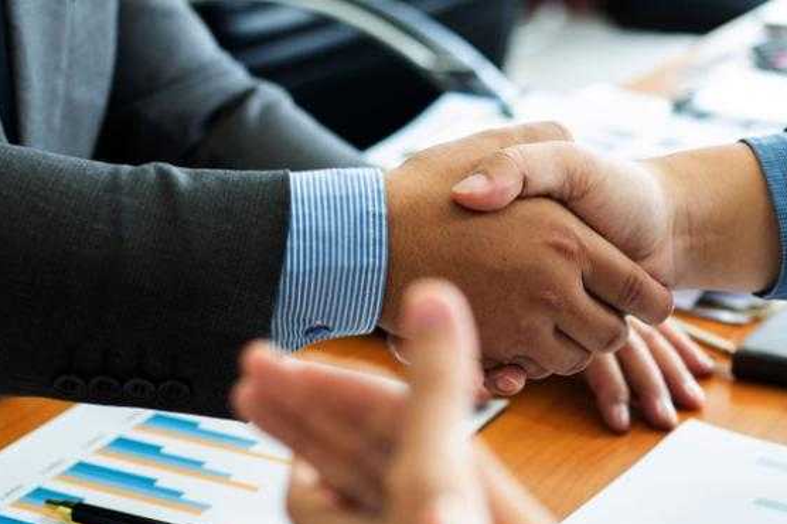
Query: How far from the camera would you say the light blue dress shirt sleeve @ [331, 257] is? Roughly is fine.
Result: 132 centimeters
